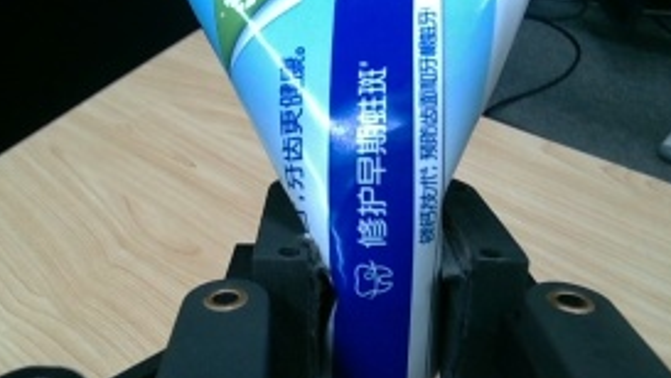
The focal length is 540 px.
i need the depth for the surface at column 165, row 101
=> Approximately 51.1 centimeters.
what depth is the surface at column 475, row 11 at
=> It's about 7.5 centimeters away.
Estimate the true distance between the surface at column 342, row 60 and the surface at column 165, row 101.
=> Estimated: 46.9 centimeters.
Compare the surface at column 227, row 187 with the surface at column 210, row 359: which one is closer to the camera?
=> The surface at column 210, row 359 is closest.
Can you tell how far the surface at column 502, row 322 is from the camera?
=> Depth: 7.6 centimeters.
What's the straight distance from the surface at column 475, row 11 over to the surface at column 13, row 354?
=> About 37.0 centimeters apart.
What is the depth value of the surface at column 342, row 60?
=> Estimated at 7.6 centimeters.
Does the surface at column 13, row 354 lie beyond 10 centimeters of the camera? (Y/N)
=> Y.
